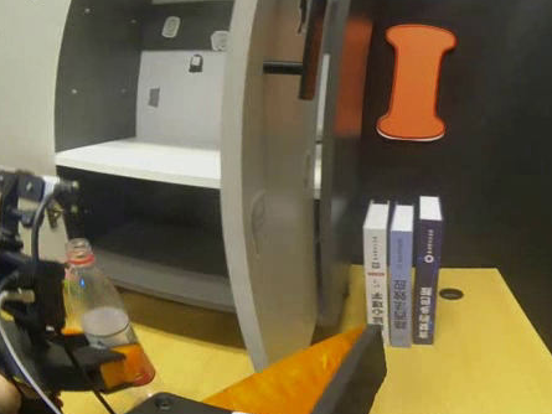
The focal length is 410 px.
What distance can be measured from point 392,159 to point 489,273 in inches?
16.39

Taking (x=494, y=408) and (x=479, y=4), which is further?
(x=479, y=4)

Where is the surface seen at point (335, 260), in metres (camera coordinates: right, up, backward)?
(0.083, -0.088, -0.566)

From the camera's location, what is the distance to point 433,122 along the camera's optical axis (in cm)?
85.2

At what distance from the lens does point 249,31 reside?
22.3cm

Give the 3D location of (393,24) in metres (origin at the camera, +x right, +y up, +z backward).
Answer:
(0.247, 0.489, -0.808)

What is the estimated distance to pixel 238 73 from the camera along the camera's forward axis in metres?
0.233

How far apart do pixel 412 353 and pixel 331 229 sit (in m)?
0.325

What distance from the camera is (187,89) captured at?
2.685 ft

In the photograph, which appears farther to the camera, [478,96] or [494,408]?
[478,96]

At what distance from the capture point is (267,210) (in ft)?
1.043

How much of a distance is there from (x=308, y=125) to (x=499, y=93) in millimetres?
630

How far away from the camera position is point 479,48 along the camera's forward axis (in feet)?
2.510

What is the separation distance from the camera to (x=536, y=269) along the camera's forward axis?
884mm

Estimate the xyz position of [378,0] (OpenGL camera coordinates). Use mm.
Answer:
(205, 559, -805)

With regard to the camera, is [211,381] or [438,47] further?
[438,47]

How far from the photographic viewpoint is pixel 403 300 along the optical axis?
2.069ft

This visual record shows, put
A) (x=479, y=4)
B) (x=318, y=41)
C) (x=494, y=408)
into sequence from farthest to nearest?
(x=479, y=4) → (x=494, y=408) → (x=318, y=41)

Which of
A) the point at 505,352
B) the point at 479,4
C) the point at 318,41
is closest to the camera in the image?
the point at 318,41

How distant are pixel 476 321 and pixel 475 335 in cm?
5.3

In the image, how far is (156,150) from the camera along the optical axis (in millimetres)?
760

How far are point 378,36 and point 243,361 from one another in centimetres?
82.8

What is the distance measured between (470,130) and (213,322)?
29.96 inches
